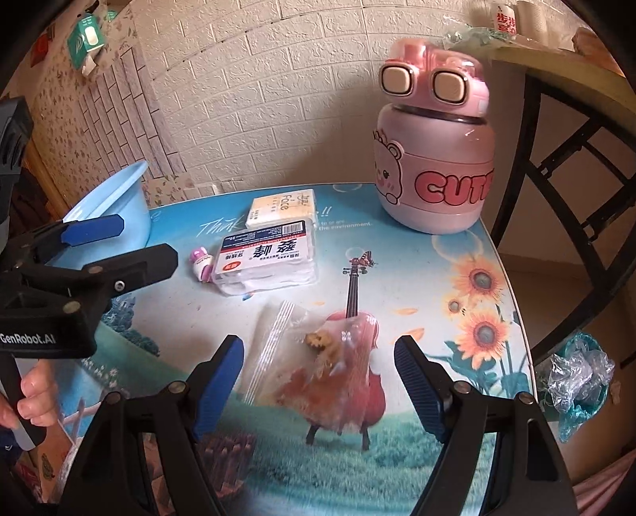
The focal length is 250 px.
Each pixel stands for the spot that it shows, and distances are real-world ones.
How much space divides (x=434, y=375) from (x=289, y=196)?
20.1cm

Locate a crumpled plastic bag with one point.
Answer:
(576,376)

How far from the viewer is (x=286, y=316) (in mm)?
162

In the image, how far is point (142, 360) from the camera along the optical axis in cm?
14.9

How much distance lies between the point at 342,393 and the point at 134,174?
0.28 meters

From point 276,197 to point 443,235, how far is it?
0.531 feet

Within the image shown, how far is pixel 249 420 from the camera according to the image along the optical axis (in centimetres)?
11.6

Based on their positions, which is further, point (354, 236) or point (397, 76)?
point (354, 236)

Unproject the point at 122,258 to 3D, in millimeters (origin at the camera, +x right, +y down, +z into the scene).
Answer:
(-88, -6, 83)

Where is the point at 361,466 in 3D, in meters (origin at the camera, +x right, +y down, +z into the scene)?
(0.021, 0.097, 0.092)

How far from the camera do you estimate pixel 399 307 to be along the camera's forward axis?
0.502ft

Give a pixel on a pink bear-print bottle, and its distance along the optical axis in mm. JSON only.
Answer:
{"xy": [433, 158], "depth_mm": 140}

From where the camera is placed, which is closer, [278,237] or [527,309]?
[278,237]

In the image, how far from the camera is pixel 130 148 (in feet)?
2.29

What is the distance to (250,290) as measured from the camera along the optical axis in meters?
0.18

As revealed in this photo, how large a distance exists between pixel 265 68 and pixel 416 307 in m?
0.66

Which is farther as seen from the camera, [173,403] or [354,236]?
[354,236]

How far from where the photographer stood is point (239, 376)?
0.446ft

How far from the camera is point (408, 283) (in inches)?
6.50
